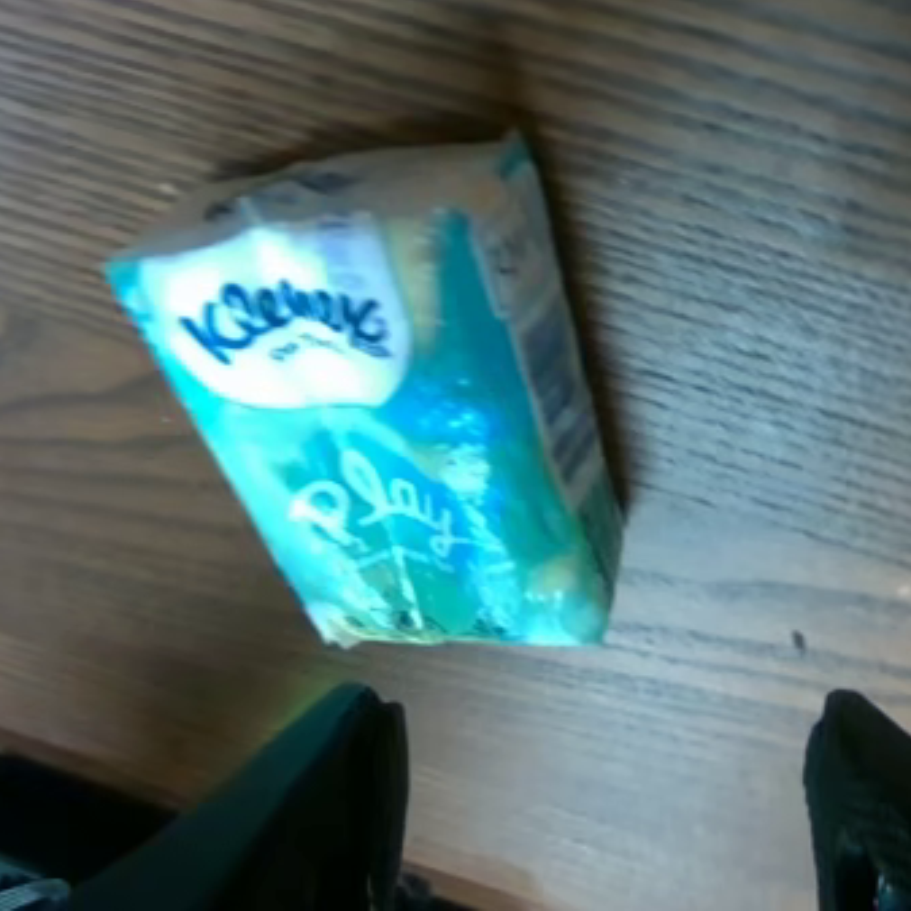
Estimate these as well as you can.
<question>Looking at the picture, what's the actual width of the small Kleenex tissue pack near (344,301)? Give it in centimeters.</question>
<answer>5.2 cm</answer>
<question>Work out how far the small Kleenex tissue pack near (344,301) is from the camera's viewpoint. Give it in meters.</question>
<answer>0.102 m</answer>
